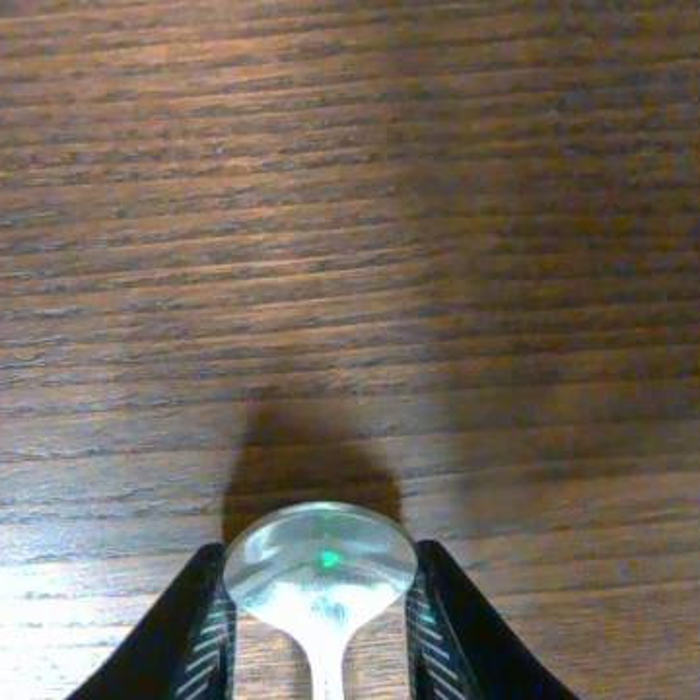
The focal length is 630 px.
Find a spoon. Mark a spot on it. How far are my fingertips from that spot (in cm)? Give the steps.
Where the fingertips would meet: at (320, 575), depth ≈ 9.5 cm
Spoon: at (321, 562), depth ≈ 9.7 cm
Forward = object depth - fingertip depth = 9.7 - 9.5 = 0.2 cm
Right of the fingertips ≈ 0.0 cm
Down from the fingertips ≈ -0.1 cm
Total distance = √(forward² + right² + down²) = √(0.2² + 0.0² + (-0.1)²) = 0.2 cm
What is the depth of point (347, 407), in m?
0.093
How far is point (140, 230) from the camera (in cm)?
8.3
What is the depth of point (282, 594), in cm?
9.8
